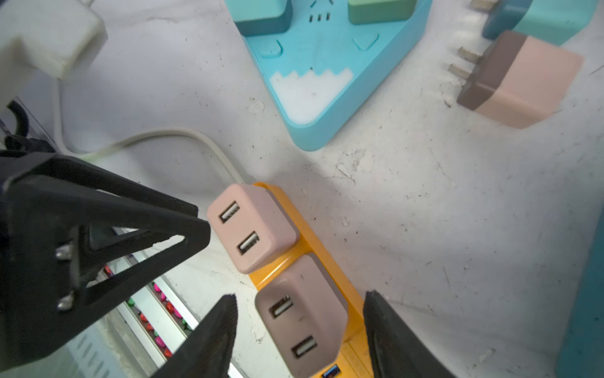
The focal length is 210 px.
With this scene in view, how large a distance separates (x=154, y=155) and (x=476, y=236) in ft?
0.957

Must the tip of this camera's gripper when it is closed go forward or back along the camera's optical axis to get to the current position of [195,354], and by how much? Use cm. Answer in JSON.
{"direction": "back", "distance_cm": 2.9}

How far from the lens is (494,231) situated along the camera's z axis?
0.468ft

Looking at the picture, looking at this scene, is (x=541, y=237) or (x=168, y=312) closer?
(x=541, y=237)

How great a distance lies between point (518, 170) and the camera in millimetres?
143

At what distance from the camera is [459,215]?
0.149 metres

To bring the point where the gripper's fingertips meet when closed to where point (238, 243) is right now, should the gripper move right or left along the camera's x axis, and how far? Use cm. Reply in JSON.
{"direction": "left", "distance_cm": 2.9}

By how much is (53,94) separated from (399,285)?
45.5 cm

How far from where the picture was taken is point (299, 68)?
145 millimetres

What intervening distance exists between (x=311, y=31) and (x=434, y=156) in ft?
0.406

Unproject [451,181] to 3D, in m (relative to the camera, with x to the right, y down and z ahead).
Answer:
(0.110, -0.001, 0.153)

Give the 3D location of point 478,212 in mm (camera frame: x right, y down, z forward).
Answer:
(124, 19, 146)

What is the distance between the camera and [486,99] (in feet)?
0.444

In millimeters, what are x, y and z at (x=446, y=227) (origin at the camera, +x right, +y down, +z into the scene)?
(104, 29, 150)

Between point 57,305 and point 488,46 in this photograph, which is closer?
point 57,305

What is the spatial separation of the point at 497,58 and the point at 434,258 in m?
0.126

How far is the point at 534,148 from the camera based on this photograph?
143mm

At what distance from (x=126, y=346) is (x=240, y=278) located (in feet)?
0.427

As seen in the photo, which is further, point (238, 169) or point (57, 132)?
point (57, 132)

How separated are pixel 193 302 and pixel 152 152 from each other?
0.488 ft

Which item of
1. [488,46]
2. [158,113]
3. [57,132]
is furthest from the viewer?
[57,132]

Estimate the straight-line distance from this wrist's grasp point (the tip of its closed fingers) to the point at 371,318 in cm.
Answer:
3.2

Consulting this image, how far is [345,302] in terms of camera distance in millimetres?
127

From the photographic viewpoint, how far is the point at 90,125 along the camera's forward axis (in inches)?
10.12

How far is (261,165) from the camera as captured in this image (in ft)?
0.629

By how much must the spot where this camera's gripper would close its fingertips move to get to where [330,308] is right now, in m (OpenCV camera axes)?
(0.017, 0.009, 0.014)

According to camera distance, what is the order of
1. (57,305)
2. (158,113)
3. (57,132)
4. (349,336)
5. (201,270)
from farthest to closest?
(57,132)
(158,113)
(201,270)
(349,336)
(57,305)
